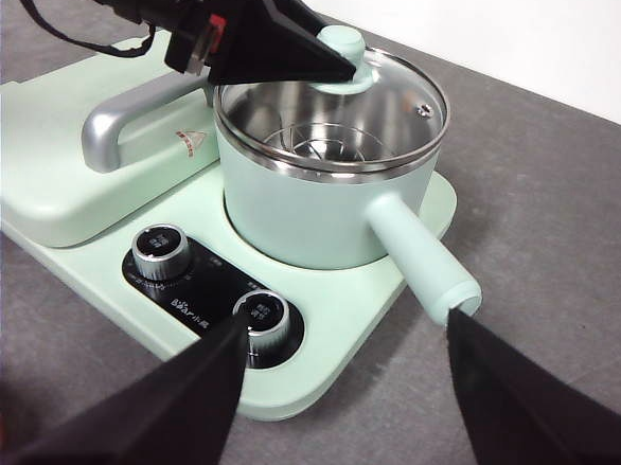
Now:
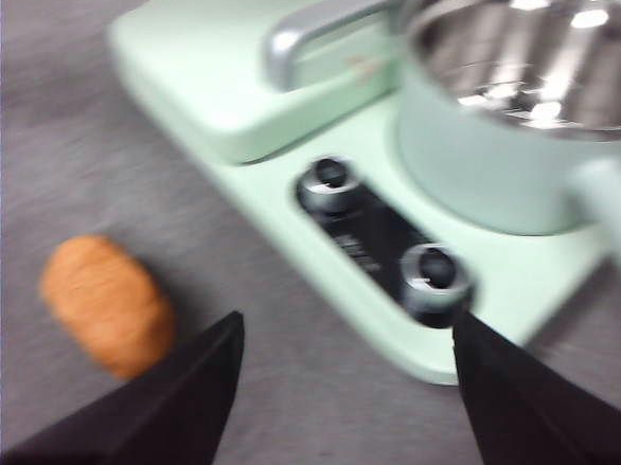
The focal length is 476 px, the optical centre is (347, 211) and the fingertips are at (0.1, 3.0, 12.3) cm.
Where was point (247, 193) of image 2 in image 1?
[78, 273]
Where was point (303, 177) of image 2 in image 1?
[133, 250]
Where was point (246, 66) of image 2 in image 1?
[68, 152]
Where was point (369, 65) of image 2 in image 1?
[195, 136]
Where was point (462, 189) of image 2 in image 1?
[280, 236]
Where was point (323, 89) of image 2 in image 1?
[148, 164]
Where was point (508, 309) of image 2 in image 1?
[330, 338]
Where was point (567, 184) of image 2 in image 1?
[361, 217]
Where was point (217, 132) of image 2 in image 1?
[29, 222]
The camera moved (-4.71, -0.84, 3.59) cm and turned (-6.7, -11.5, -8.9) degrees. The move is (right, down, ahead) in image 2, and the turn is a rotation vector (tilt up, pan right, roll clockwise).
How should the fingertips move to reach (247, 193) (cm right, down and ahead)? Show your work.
Match in image 1: (78, 273)
Lens distortion: small
Corrected for the turn = (78, 273) rotated by (6.7, 11.5, 8.9) degrees = (192, 183)
Disparity in x = 192 - 247 = -55 px
Pixels from centre = 192 - 347 = -155 px
Depth = (focal length * move right - pixels from centre * move ahead) / disparity = (476 * (-4.71) - (-155) * 3.59) / (-55) = (-2241.96 - (-556.45)) / (-55) = -1685.51 / (-55) = 30.6 cm
Right of the camera = (x - centre x) * depth / focal length = (247 - 347) * 30.6 / 476 = -6.4 cm
Down from the camera = (y - centre y) * depth / focal length = (193 - 211) * 30.6 / 476 = -1.2 cm
Offset = (right, down, depth) - fingertips = (-6.4, -1.2, 30.6) - (0.1, 3.0, 12.3) = (-6.5, -4.2, 18.3) cm
Between the fingers? no
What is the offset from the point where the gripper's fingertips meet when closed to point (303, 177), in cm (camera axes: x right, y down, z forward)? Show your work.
Match in image 1: (133, 250)
Lens distortion: small
Corrected for the turn = (133, 250) rotated by (6.7, 11.5, 8.9) degrees = (240, 169)
Disparity in x = 240 - 303 = -63 px
Pixels from centre = 240 - 347 = -107 px
Depth = (focal length * move right - pixels from centre * move ahead) / disparity = (476 * (-4.71) - (-107) * 3.59) / (-63) = (-2241.96 - (-384.13)) / (-63) = -1857.83 / (-63) = 29.5 cm
Right of the camera = (x - centre x) * depth / focal length = (303 - 347) * 29.5 / 476 = -2.7 cm
Down from the camera = (y - centre y) * depth / focal length = (177 - 211) * 29.5 / 476 = -2.1 cm
Offset = (right, down, depth) - fingertips = (-2.7, -2.1, 29.5) - (0.1, 3.0, 12.3) = (-2.8, -5.1, 17.2) cm
Between the fingers? no
